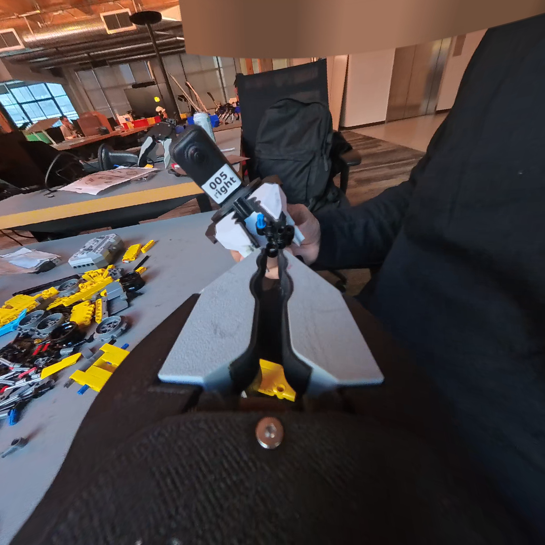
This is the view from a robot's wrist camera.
### Between the grey table at x=182, y=265 and point x=433, y=376, which is further from where the shot was taken? Tell me briefly.
That would be the grey table at x=182, y=265.

### Estimate depth: the backpack at x=295, y=147. Use cm. Tell me briefly.
Approximately 91.6 cm.

### whats closer to the camera point x=444, y=257 or the blue pin at x=260, y=221
Tell me briefly.
Pretty sure it's the blue pin at x=260, y=221.

### How much more depth does point x=74, y=387 have than point x=442, y=253? Use cm. Tell me briefly.
Around 5.6 cm, I think.

### What's the depth of point x=170, y=239 in this frame? Use cm. Tell me briefly.
Maybe 50.2 cm.

